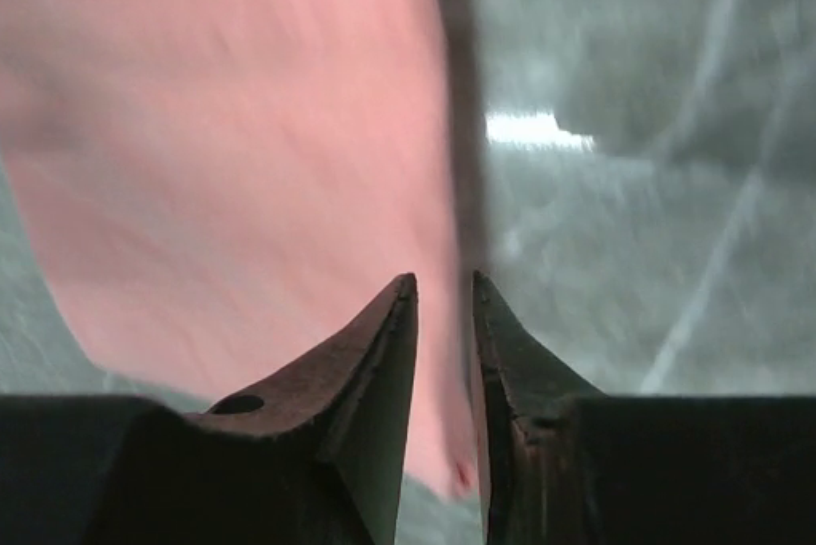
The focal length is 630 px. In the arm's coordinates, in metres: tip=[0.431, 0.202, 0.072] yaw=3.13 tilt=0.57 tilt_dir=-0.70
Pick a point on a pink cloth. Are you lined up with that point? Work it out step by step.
Pink cloth: at (190, 23)
Where the gripper would land: (529, 190)
Gap right in the picture ≈ -0.111 m
Gap up in the picture ≈ 0.044 m
Picture right, in the arm's axes = (cos(yaw), sin(yaw)) = (cos(3.13), sin(3.13)) = (-1.000, 0.012)
Picture up, in the arm's axes = (-sin(yaw), cos(yaw)) = (-0.012, -1.000)
Move = gap right · picture right + gap up · picture up = -0.111 · (-1.000, 0.012) + 0.044 · (-0.012, -1.000) = (0.110, -0.045) m
Target = tip + move = (0.431, 0.202) + (0.110, -0.045) = (0.541, 0.157) m
Length of the move = √(0.110² + (-0.045)²) = 0.119 m
Lined up (within 0.02 m)? 0.119 ≥ 0.02, so no
